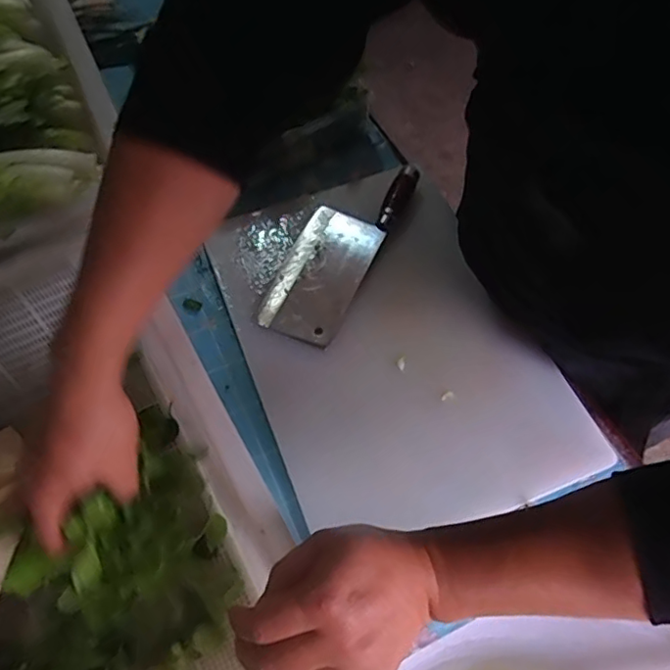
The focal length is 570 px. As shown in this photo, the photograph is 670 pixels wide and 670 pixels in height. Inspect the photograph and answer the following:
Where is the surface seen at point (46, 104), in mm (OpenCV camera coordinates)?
(-323, -259, 639)

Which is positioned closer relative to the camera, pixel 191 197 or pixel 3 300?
pixel 191 197

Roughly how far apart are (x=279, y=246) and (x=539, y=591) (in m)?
0.505

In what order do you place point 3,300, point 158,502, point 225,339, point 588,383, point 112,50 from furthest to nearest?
point 112,50 > point 225,339 > point 588,383 > point 3,300 > point 158,502

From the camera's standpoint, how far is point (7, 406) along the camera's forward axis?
0.632 metres

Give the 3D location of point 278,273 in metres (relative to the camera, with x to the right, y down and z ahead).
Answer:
(-0.071, -0.078, 0.721)

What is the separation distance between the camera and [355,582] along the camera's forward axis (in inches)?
14.32

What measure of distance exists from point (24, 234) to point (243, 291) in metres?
0.256

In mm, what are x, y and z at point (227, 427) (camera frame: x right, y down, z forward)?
(-86, 74, 459)

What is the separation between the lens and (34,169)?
0.542 m

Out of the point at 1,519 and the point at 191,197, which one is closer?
the point at 191,197

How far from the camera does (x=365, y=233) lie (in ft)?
2.414

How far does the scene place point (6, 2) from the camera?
29.27 inches

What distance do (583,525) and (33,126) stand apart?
2.152 feet

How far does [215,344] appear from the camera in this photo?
0.682 meters

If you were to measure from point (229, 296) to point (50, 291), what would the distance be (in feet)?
0.700

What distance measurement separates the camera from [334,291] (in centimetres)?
70.8

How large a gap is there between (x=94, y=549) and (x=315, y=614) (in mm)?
177

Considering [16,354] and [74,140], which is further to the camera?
[74,140]

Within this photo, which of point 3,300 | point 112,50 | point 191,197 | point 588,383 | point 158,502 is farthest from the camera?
point 112,50

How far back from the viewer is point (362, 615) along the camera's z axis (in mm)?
355

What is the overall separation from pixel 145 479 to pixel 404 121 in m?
1.458

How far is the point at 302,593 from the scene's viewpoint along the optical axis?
0.360 metres
